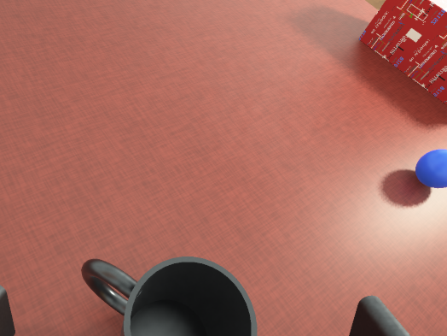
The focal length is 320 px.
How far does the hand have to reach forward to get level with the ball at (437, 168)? Approx. 25.8cm.
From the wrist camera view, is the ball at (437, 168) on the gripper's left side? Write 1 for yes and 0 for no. 0
